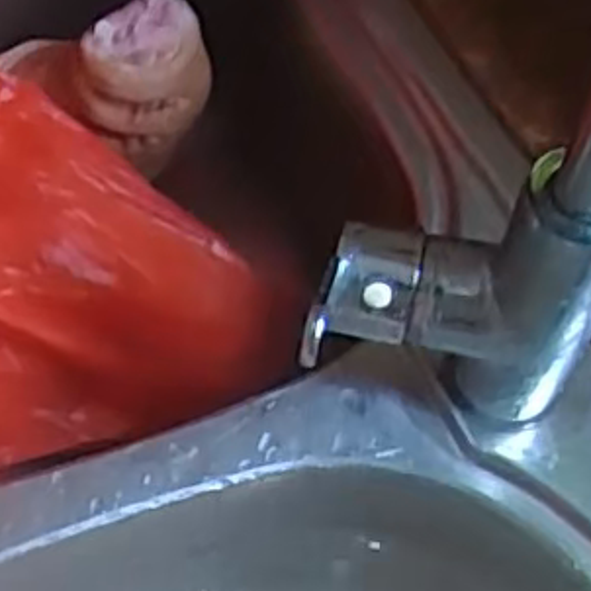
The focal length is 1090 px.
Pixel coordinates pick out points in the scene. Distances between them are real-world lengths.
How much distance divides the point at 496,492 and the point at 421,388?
0.05 m

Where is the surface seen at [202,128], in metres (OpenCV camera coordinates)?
(-0.067, -0.120, 0.784)

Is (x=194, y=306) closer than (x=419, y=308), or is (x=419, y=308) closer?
(x=419, y=308)

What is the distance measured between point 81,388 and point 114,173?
112mm

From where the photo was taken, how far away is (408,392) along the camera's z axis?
1.448 feet

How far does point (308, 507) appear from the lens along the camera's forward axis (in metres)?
0.47

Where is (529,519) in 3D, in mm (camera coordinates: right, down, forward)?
(85, 83, 418)

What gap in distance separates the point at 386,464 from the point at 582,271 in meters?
0.12

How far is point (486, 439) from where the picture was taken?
1.394 ft

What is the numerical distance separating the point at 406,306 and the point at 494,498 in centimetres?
9.0

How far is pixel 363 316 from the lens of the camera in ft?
1.27

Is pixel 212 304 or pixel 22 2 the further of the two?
pixel 22 2

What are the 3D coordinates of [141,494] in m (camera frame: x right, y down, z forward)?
(-0.058, 0.075, 0.406)

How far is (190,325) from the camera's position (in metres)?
0.54

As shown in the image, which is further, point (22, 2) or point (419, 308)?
point (22, 2)

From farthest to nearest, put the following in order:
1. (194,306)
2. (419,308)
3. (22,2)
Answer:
(22,2), (194,306), (419,308)

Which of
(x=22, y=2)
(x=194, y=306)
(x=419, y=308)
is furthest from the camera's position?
(x=22, y=2)

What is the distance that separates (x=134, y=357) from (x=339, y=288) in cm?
17.8

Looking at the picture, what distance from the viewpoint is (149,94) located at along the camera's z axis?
58.4 centimetres

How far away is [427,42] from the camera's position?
1.806 feet

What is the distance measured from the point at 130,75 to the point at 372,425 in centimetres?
25.6

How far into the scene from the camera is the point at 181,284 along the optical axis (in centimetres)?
54.5

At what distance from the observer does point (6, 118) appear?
548mm
